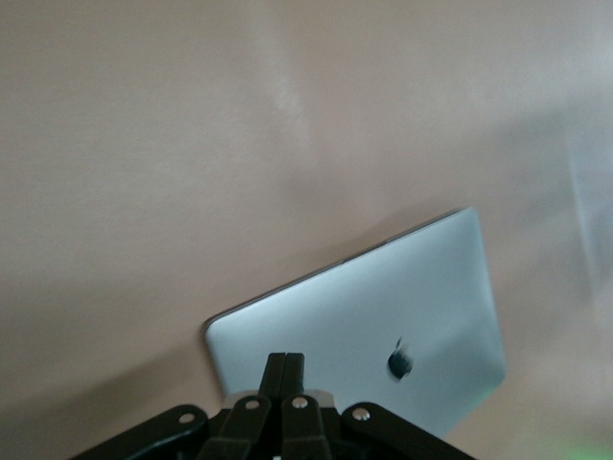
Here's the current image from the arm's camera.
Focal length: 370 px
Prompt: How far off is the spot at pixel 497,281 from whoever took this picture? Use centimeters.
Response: 44.0 cm

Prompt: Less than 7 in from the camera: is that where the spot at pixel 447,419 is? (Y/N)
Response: N

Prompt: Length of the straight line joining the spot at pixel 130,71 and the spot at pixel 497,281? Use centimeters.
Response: 42.6 cm

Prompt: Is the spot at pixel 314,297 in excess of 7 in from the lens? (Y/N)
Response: Y

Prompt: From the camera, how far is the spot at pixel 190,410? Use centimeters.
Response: 11.2 cm

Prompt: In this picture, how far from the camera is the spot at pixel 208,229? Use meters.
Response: 0.263 m

